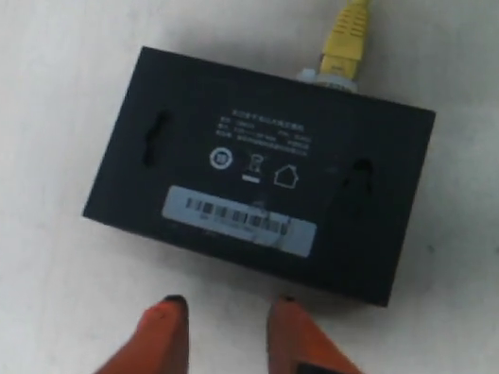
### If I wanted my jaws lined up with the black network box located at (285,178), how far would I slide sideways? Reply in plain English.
The TCP must translate sideways to align with the black network box located at (285,178), by 1.4 centimeters right.

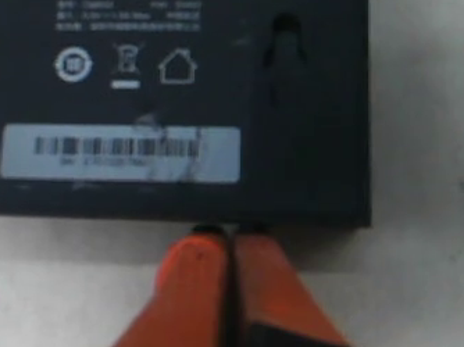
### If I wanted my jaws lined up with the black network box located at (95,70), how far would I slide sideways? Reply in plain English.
The TCP must translate sideways to align with the black network box located at (95,70), by 2.2 centimeters left.

